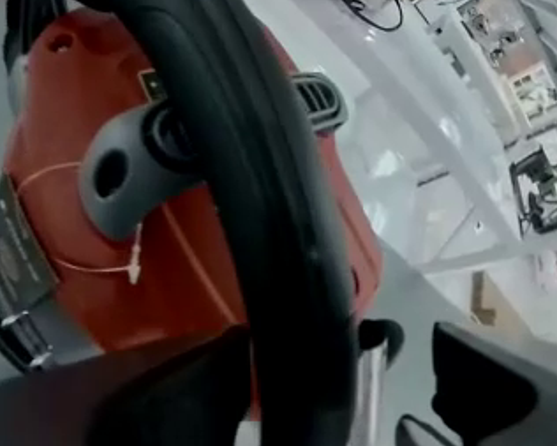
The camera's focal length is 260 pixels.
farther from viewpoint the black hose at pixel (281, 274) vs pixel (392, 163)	pixel (392, 163)
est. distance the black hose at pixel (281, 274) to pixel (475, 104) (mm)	1172
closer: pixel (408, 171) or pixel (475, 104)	pixel (475, 104)
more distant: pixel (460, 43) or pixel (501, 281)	pixel (501, 281)
